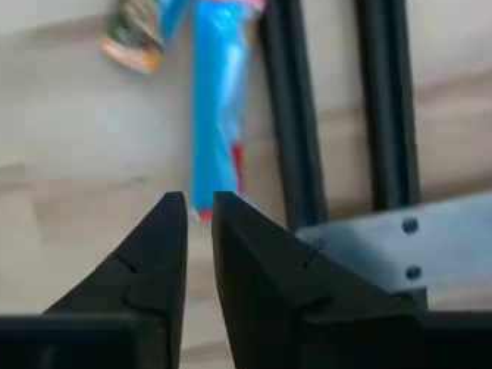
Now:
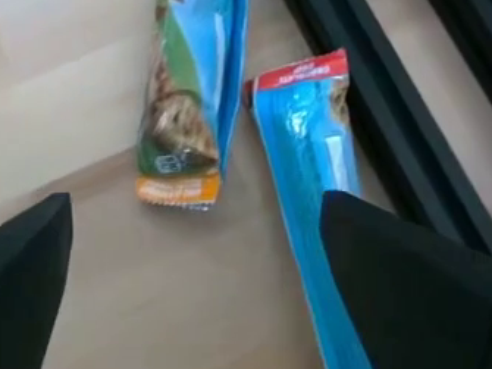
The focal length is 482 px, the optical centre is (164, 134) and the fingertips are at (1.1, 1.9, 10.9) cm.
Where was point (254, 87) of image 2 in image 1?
out of view
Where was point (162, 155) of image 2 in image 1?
[123, 28]
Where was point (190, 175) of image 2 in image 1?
[139, 47]
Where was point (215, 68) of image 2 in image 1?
out of view
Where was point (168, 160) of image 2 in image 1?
[126, 33]
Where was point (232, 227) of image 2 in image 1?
[160, 85]
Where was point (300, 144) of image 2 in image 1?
[216, 46]
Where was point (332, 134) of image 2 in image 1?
[237, 46]
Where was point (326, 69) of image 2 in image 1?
out of view
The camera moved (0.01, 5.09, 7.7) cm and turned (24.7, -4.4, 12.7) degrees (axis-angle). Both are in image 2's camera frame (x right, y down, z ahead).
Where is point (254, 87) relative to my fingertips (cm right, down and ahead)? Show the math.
Match in image 1: out of view, so can't triangulate
Estimated depth ≈ 18.3 cm
Right of the camera = (x − centre x) × depth ÷ focal length = (254 − 164) × 18.3 ÷ 482 = 3.4 cm
Down from the camera = (y − centre y) × depth ÷ focal length = (87 − 134) × 18.3 ÷ 482 = -1.8 cm
From the fingertips = (right, down, depth) − fingertips = (3.4, -1.8, 18.3) − (1.1, 1.9, 10.9) = (2.3, -3.7, 7.4) cm
If I closed now, would that point be between the fingertips? no
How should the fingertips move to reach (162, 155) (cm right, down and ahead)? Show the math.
Match in image 1: (123, 28)
Lens distortion: small
Corrected for the turn = (123, 28) rotated by (-24.7, 4.4, -12.7) degrees = (161, 245)
Parallax in y = 245 − 155 = 90 px
Pixels from centre = 245 − 134 = 111 px
Depth = (focal length × move down − pixels from centre × move ahead) ÷ parallax = (482 × 5.09 − 111 × 7.7) ÷ 90 = (2453.38 − 854.7) ÷ 90 = 1598.68 ÷ 90 = 17.8 cm
Right of the camera = (x − centre x) × depth ÷ focal length = (162 − 164) × 17.8 ÷ 482 = -0.1 cm
Down from the camera = (y − centre y) × depth ÷ focal length = (155 − 134) × 17.8 ÷ 482 = 0.8 cm
From the fingertips = (right, down, depth) − fingertips = (-0.1, 0.8, 17.8) − (1.1, 1.9, 10.9) = (-1.2, -1.1, 6.9) cm
If I closed now, would that point be between the fingertips? no
